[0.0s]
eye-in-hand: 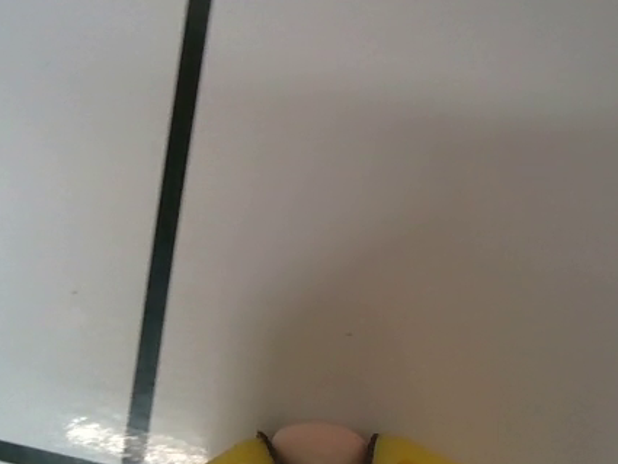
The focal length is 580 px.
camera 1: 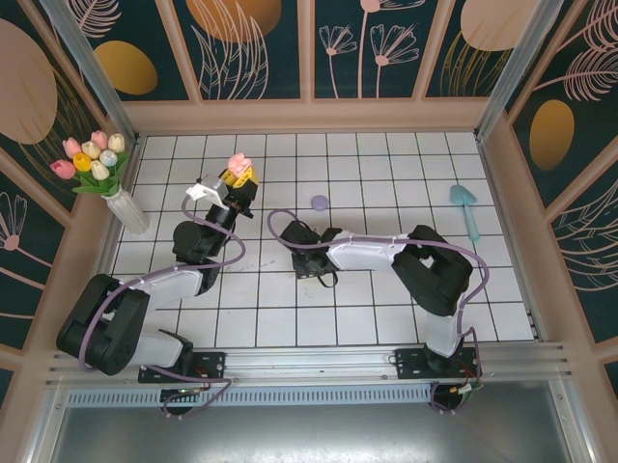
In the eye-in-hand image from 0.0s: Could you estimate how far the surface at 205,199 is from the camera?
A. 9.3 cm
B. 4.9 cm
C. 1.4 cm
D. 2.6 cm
A.
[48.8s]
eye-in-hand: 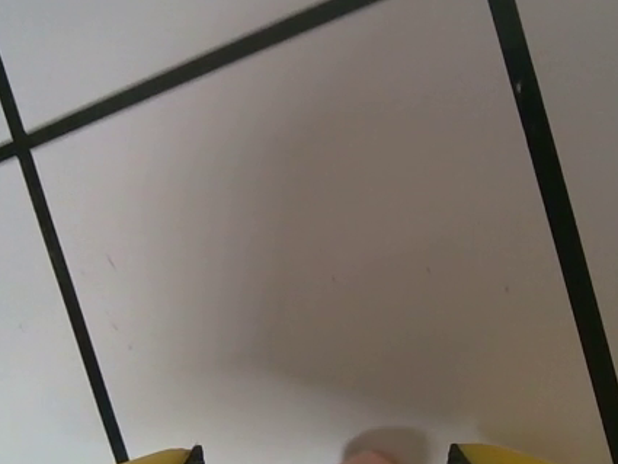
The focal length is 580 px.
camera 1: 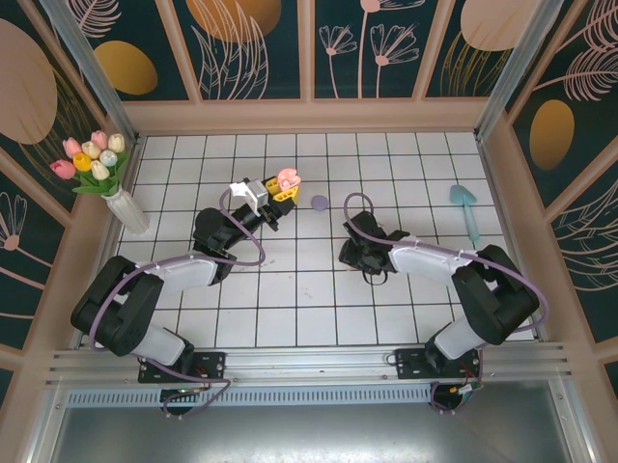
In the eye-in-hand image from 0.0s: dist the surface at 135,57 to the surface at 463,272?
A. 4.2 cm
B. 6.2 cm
B.
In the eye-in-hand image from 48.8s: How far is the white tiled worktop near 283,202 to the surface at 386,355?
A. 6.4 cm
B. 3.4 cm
B.
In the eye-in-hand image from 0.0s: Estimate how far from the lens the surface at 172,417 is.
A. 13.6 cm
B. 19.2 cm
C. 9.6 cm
C.
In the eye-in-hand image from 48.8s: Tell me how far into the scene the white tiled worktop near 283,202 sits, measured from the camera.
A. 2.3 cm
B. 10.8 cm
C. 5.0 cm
B.
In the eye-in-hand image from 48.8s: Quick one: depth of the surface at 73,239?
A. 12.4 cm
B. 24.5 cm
A.
